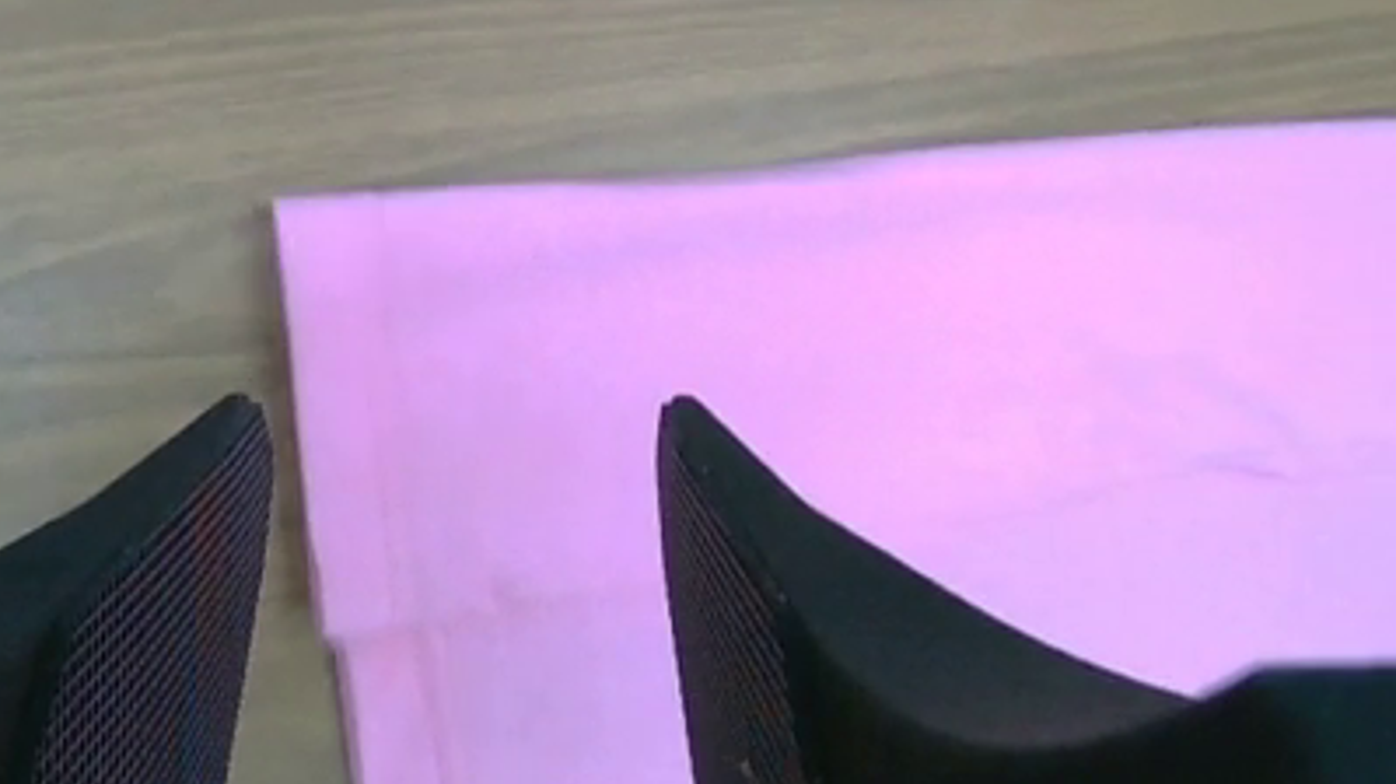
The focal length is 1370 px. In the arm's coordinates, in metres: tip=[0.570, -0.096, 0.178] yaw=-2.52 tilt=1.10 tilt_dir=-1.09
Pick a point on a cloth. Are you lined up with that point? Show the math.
Cloth: pixel (1215, 400)
Going straight down, the gripper lands at: (302, 472)
Gap right in the image ≈ 0.243 m
Gap up in the image ≈ 0.019 m
Image right, in the arm's axes = (cos(yaw), sin(yaw)) = (cos(-2.52), sin(-2.52)) = (-0.813, -0.582)
Image up, in the arm's axes = (-sin(yaw), cos(yaw)) = (0.582, -0.813)
Move = gap right × image right + gap up × image up = 0.243 × (-0.813, -0.582) + 0.019 × (0.582, -0.813) = (-0.187, -0.157) m
Goal = tip + move = (0.570, -0.096) + (-0.187, -0.157) = (0.383, -0.253) m
Length of the move = √((-0.187)² + (-0.157)²) = 0.244 m
Lined up (within 0.02 m)? 0.244 ≥ 0.02, so no
